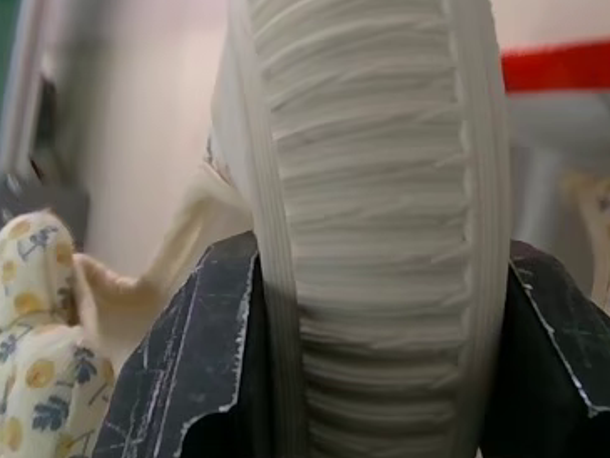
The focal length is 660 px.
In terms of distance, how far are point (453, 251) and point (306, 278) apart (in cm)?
1.5

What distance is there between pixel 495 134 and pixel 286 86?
2.2cm

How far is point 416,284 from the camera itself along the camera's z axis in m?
0.065

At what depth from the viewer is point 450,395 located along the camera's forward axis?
0.069 meters

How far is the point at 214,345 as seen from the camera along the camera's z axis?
6.2 cm

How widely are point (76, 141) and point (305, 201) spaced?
1.431 ft

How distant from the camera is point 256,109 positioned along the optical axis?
7.1 centimetres

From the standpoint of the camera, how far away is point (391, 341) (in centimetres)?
6.7

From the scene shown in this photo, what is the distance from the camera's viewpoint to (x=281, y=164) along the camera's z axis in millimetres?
69

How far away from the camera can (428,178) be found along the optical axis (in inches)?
2.56

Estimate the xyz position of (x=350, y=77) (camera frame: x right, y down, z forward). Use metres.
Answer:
(0.005, -0.015, 0.067)

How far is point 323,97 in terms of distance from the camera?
0.067m

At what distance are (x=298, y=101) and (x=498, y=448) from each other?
1.68 inches

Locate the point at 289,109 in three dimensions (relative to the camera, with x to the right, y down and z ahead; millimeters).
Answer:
(-1, -12, 69)

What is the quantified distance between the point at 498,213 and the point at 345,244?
0.016 m

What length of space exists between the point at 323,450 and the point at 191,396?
0.022 meters

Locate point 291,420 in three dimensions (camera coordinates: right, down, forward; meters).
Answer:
(-0.001, 0.021, 0.073)

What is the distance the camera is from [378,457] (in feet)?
0.239
